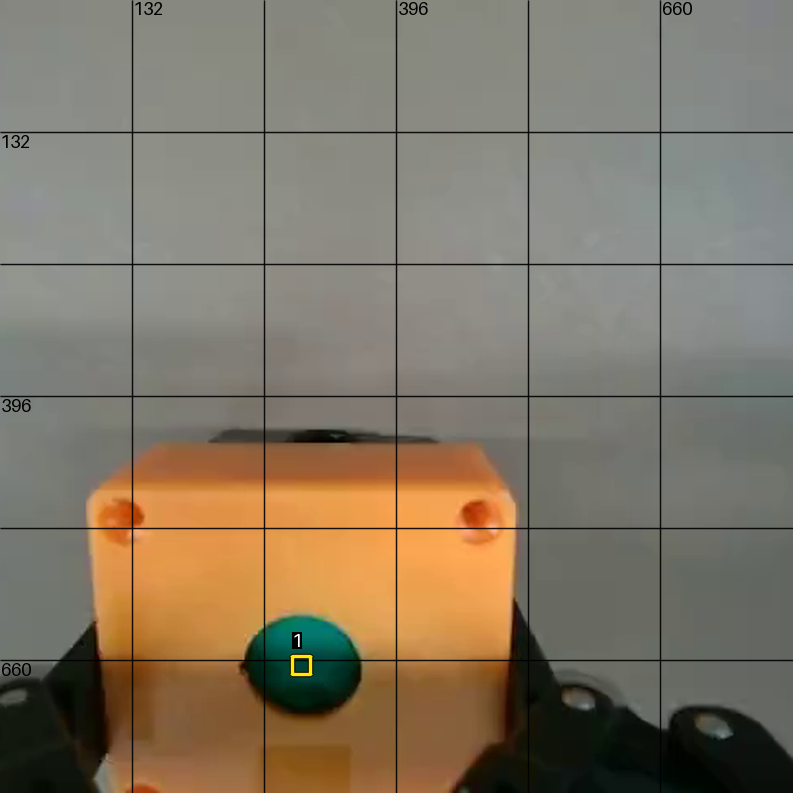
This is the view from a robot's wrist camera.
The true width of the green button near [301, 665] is 22 mm.
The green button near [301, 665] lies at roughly 118 mm from the camera.
